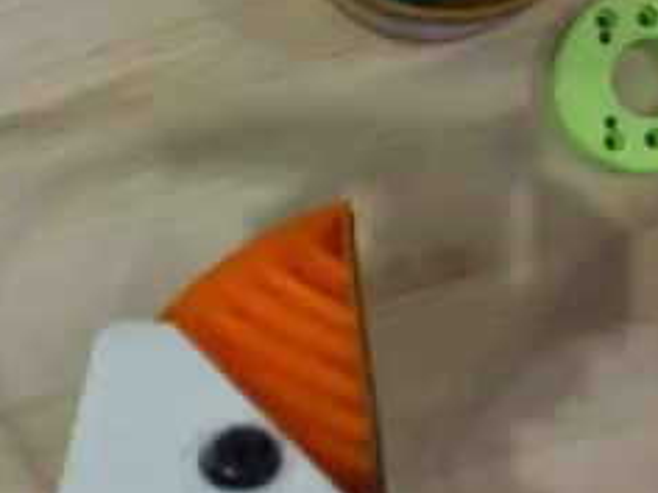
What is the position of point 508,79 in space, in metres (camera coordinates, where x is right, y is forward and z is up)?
(0.089, 0.500, 0.082)

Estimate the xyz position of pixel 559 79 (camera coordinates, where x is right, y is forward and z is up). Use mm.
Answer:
(109, 480, 79)

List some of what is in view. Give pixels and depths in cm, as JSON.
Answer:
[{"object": "bucket", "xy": [400, 6], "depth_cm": 40.2}]

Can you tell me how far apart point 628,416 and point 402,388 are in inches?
4.36

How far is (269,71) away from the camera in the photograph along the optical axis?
0.497 m

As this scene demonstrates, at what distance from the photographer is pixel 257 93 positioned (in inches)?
19.57

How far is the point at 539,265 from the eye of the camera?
49.8cm

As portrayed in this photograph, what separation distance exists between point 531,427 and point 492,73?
17.4cm

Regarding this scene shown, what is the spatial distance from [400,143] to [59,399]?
20.7cm

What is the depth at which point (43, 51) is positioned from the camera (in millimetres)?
495

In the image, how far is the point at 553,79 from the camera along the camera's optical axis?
0.484 metres

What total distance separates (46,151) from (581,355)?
28.0cm

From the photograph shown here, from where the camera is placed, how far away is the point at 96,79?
495mm

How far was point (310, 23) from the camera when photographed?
49.8 cm

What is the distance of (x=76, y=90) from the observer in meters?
0.495
